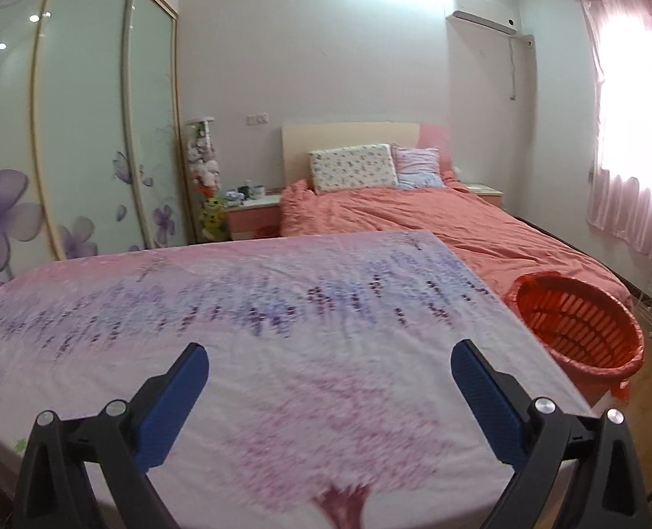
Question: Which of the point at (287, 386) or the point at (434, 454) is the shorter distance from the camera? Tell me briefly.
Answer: The point at (434, 454), I think.

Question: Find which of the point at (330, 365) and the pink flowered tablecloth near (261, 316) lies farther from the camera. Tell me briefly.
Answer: The pink flowered tablecloth near (261, 316) is the more distant one.

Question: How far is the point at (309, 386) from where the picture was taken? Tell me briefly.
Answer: Roughly 28.2 cm from the viewpoint.

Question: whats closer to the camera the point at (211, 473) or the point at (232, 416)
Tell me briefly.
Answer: It's the point at (211, 473).

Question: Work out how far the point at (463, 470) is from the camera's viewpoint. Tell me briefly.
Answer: Its depth is about 17.8 cm.

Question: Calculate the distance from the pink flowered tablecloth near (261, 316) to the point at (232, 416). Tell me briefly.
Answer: I get 16.8 cm.

